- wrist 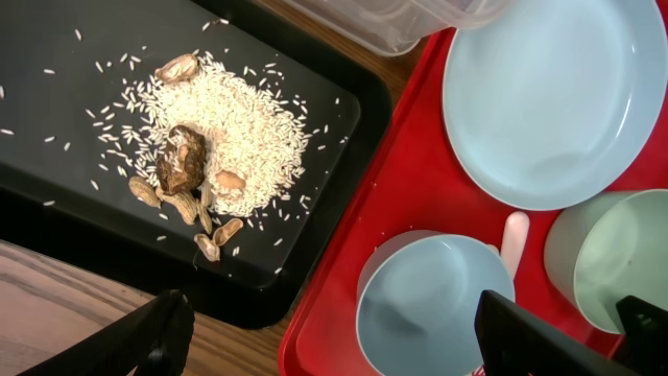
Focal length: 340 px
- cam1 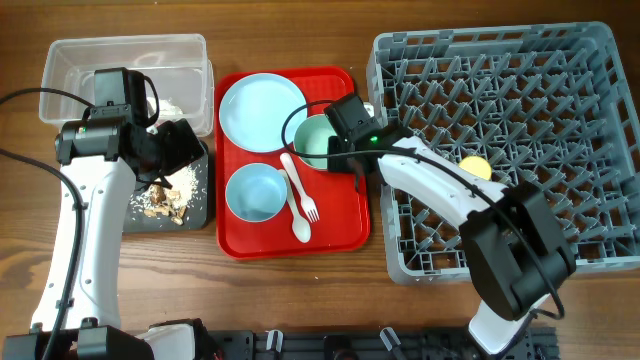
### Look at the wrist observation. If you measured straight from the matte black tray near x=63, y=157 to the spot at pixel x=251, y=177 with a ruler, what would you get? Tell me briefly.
4.8 in

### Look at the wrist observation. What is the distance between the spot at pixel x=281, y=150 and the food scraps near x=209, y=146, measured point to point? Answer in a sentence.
I get 1.9 in.

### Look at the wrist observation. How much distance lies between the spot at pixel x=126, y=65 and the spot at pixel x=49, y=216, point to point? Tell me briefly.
About 4.5 in.

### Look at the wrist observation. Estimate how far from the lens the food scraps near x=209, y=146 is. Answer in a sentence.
It's roughly 8.8 in from the lens.

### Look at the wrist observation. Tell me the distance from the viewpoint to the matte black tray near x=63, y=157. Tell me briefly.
8.7 in, roughly.

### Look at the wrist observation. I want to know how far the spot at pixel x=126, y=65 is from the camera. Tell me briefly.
Somewhere near 8.5 in.

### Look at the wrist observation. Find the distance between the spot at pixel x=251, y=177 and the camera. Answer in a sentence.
The spot at pixel x=251, y=177 sits about 9.3 in away.

